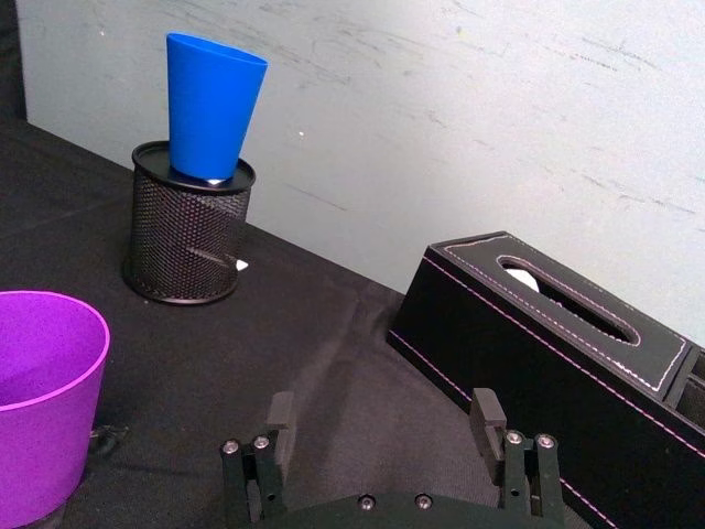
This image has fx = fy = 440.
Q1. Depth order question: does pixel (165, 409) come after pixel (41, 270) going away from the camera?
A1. No

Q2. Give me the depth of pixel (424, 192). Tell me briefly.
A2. The camera is 66.4 centimetres from pixel (424, 192).

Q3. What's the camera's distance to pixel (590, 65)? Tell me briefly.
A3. It's roughly 52.9 centimetres from the lens.

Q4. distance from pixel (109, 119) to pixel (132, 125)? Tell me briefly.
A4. Best guess: 5.6 centimetres.

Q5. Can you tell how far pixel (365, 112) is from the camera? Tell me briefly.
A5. Roughly 65.0 centimetres from the viewpoint.

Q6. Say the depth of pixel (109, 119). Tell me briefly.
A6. Close to 82.6 centimetres.

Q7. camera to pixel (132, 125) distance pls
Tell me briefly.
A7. It's about 81.1 centimetres away.

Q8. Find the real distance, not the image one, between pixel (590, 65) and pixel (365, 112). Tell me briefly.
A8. Roughly 30.0 centimetres in a straight line.

